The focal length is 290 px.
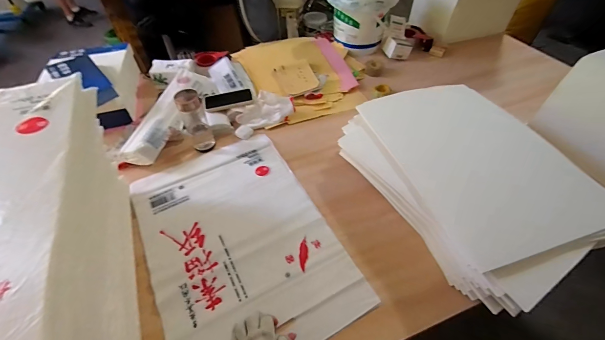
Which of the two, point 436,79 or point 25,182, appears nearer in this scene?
point 25,182

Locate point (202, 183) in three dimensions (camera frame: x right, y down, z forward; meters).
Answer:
(-0.278, 0.039, 0.795)

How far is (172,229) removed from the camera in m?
0.69

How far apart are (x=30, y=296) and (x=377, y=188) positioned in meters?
0.66

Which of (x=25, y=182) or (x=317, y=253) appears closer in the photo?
(x=25, y=182)

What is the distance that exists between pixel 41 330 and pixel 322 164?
0.66 metres

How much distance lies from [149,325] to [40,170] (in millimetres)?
358

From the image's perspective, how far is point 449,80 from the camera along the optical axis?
1.13 m

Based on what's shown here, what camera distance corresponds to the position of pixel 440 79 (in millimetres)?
1126

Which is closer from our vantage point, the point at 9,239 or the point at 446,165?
the point at 9,239

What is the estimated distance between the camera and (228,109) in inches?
37.09

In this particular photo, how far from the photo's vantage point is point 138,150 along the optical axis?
2.536ft

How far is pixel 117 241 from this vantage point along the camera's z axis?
1.857 feet

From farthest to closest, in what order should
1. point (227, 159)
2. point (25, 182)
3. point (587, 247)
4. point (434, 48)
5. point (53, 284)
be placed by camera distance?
point (434, 48)
point (227, 159)
point (587, 247)
point (25, 182)
point (53, 284)

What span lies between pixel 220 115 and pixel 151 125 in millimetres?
204

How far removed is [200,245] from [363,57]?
0.95 m

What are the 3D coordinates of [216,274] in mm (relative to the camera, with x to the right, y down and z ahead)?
(-188, 227, 620)

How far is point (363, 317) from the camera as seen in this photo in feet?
1.84

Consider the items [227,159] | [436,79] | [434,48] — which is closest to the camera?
[227,159]

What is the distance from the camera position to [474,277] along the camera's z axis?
525mm

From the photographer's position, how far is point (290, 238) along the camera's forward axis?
2.208 ft

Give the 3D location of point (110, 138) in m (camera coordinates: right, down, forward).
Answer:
(-0.598, -0.098, 0.889)

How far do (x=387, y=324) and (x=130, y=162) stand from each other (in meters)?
0.77
